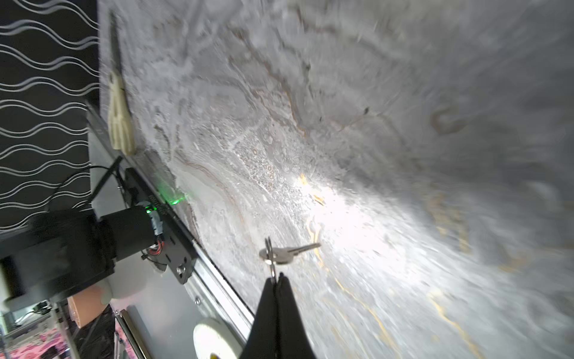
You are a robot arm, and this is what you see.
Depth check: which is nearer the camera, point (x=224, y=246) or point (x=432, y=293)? point (x=432, y=293)
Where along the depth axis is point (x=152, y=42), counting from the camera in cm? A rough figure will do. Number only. 25
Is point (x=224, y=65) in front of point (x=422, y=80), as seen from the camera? nope
